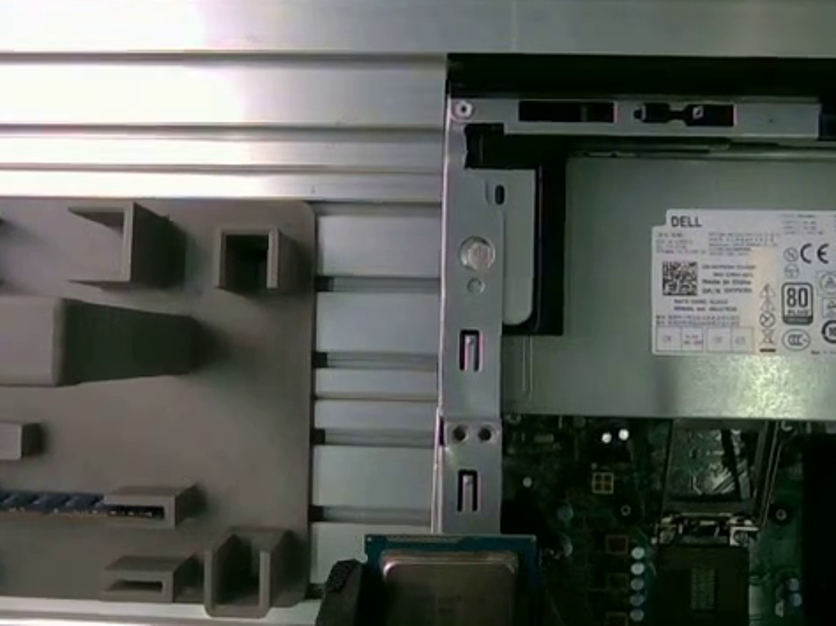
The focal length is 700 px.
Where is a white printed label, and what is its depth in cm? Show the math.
Pixel: (750, 283)
Endpoints: (785, 354), (787, 213)
Apparent size = sqrt((787 - 785)^2 + (354 - 213)^2) = 141 px
Physical size ≈ 4.1 cm
Depth = focal length * physical size / apparent size = 700 * 4.1 / 141 = 20.4 cm
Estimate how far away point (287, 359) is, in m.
0.360
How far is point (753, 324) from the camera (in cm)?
20.2
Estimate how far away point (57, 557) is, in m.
0.359
